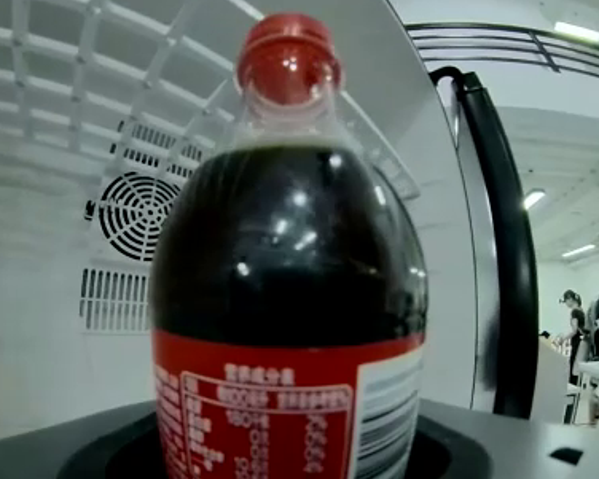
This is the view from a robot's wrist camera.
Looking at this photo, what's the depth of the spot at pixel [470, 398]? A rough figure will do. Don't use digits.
One hundred forty millimetres.
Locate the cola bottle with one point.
[289, 328]
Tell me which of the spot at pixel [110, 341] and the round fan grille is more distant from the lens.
The round fan grille.
